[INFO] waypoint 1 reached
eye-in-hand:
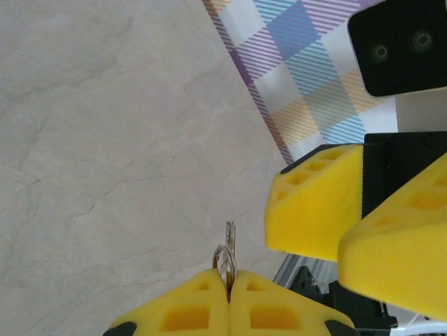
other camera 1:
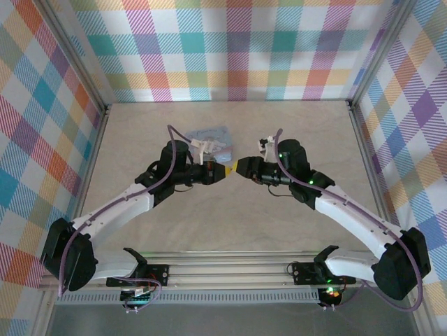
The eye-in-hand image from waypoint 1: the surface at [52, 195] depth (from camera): 0.275m.
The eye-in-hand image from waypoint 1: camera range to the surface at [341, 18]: 0.591m.
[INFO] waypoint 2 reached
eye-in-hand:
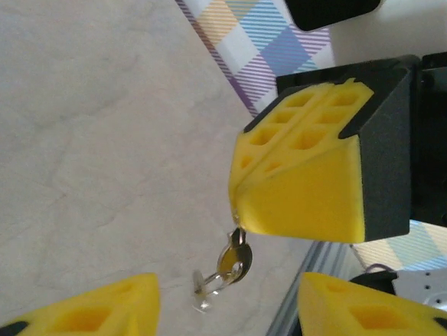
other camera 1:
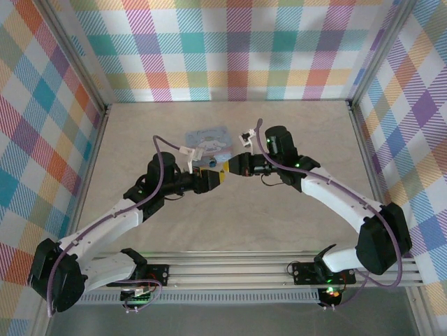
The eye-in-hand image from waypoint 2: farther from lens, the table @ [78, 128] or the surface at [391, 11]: The table @ [78, 128].
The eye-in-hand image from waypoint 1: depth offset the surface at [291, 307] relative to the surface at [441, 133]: -0.055m.
